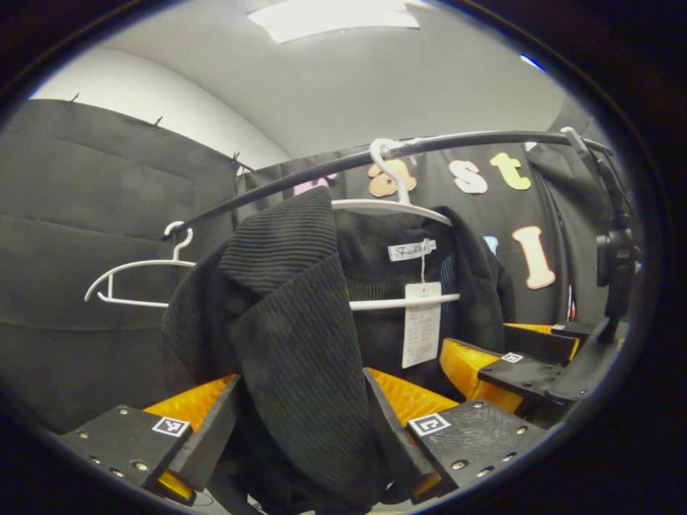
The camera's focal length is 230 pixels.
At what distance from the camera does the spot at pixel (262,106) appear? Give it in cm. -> Around 178.6 cm.
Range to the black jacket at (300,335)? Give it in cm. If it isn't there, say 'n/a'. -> Its depth is about 11.1 cm.
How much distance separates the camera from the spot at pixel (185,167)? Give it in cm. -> The camera is 91.0 cm from the spot at pixel (185,167).
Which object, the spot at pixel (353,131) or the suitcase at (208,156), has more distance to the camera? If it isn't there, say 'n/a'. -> n/a
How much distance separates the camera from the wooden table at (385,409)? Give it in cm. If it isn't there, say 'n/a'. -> n/a
